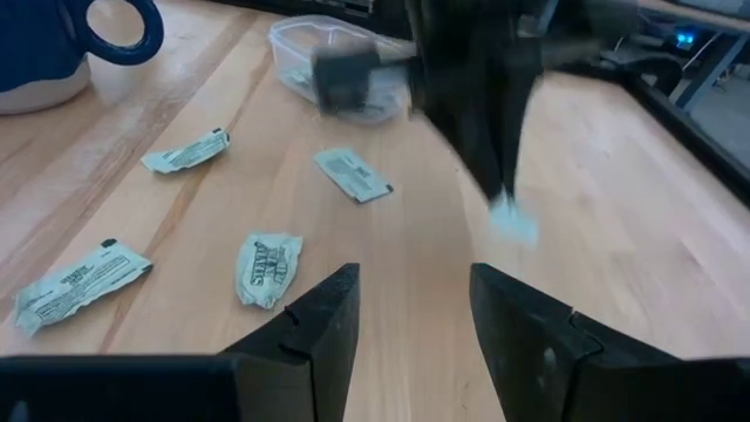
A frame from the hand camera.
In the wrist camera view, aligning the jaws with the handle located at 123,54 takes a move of 21.8 centimeters left and 6.9 centimeters up.
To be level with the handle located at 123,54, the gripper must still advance 23.7 centimeters.
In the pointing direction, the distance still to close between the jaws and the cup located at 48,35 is 19.0 centimeters.
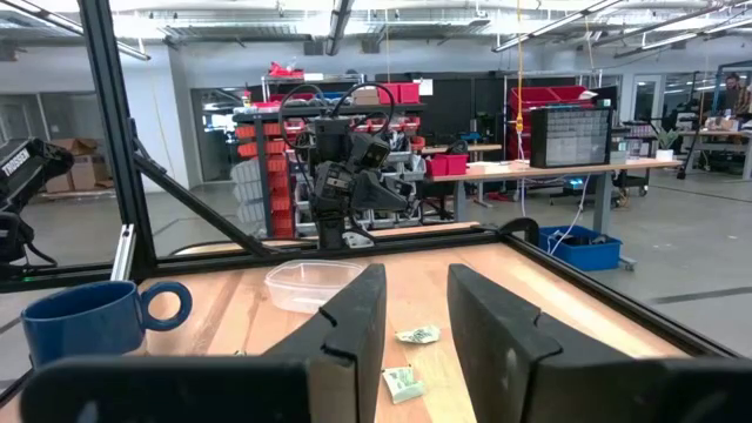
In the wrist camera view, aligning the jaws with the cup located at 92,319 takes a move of 31.1 centimeters left and 18.7 centimeters down.
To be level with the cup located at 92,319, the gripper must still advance 23.6 centimeters.
